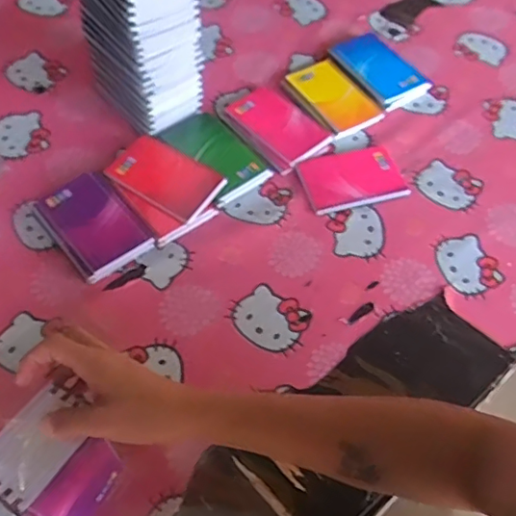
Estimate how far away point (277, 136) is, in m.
0.77
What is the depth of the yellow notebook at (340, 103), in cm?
81.1
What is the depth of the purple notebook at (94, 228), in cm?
67.5
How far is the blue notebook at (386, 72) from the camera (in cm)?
83.0
